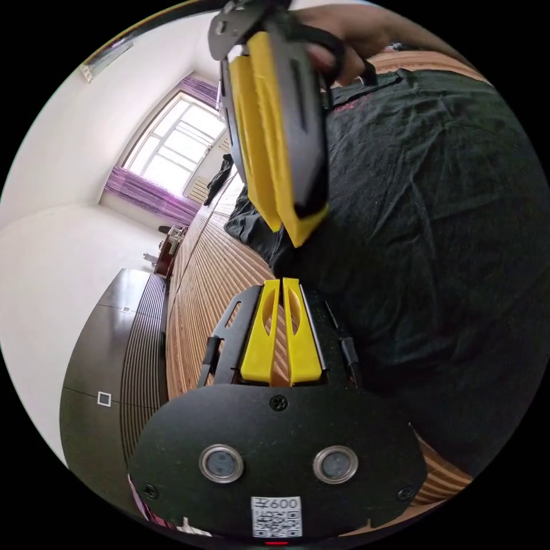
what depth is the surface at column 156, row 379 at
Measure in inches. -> 34.5 inches
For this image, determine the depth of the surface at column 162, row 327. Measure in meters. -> 1.383 meters
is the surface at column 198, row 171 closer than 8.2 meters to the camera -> yep
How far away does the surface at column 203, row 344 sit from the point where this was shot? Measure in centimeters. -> 40.8 centimeters
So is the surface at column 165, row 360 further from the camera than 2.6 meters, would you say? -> nope
